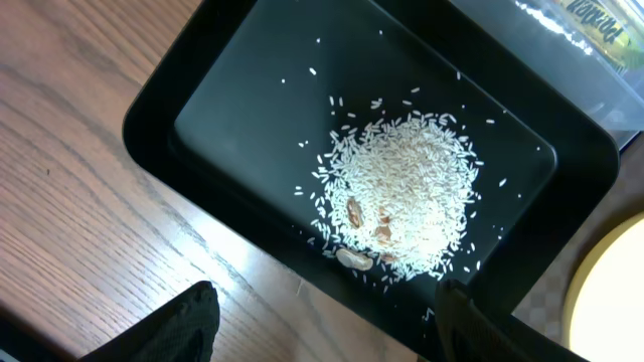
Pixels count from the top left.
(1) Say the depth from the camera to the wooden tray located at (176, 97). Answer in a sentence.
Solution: I don't see the wooden tray anywhere in the frame.
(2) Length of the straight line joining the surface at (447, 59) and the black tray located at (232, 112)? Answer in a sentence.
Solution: Taking depth into account, the surface at (447, 59) and the black tray located at (232, 112) are 156 millimetres apart.
